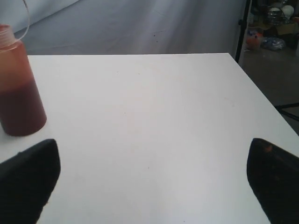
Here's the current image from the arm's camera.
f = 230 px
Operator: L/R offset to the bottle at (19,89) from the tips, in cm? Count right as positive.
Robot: -19.6
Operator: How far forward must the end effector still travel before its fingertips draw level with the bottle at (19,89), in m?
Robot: 0.238
